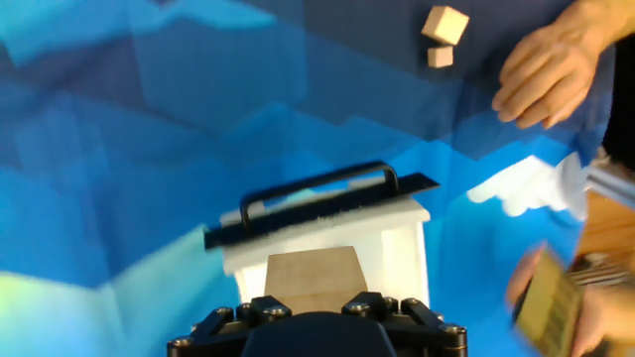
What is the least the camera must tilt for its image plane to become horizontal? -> 24 degrees
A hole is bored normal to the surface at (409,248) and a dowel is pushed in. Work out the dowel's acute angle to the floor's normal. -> 89 degrees
